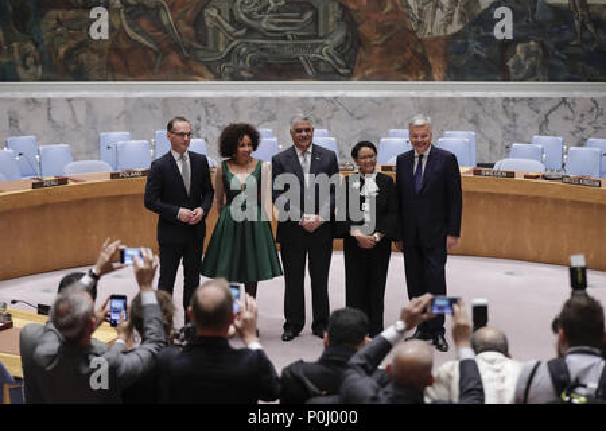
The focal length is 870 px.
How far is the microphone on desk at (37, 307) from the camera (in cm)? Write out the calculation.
Edges: (9, 302), (49, 310)
True size ≈ 26.0 cm
Apparent size = √((49 - 9)² + (310 - 302)²) = 41 px
Distance from the camera = focal length × true size / apparent size = 870 × 26.0 / 41 = 551.7 cm
